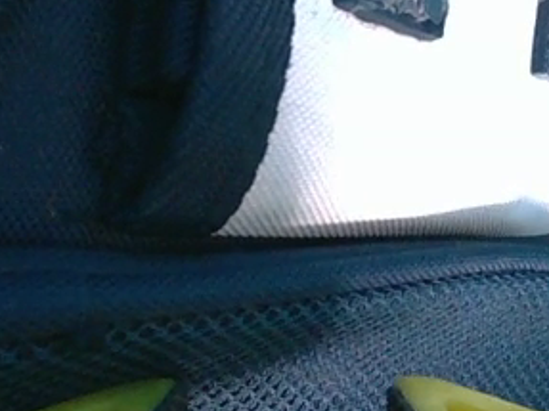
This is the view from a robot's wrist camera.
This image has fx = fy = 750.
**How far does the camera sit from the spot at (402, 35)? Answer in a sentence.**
The z-distance from the camera to the spot at (402, 35) is 0.100m.

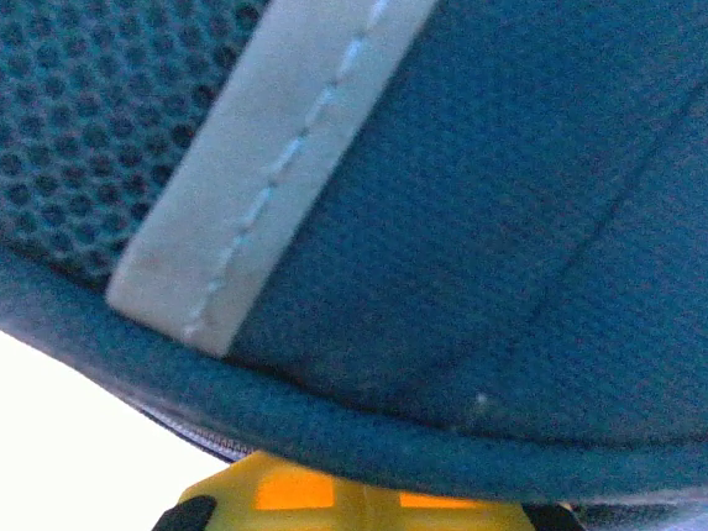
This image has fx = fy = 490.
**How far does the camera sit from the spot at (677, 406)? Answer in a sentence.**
The z-distance from the camera to the spot at (677, 406) is 0.065m.

